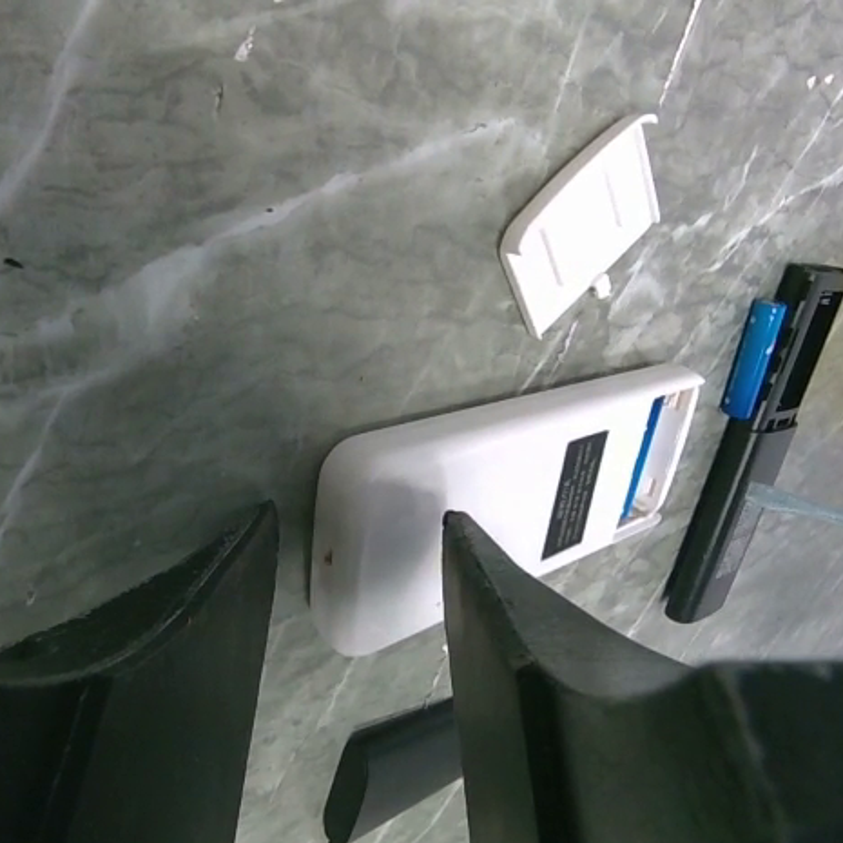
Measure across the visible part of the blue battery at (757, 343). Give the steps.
True span ≈ 4.3 cm
Edges: (735, 418), (770, 302)
Span in pixels = √((770 − 735)² + (418 − 302)²) = 121 px
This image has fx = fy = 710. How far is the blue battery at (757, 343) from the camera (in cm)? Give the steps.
Distance from the camera = focal length × true span / span in pixels = 710 × 4.3 / 121 = 25.2 cm
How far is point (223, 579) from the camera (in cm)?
10.2
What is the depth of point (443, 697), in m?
0.230
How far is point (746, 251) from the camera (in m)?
0.228
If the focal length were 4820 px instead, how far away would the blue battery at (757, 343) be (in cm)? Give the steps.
Distance from the camera = focal length × true span / span in pixels = 4820 × 4.3 / 121 = 171.3 cm
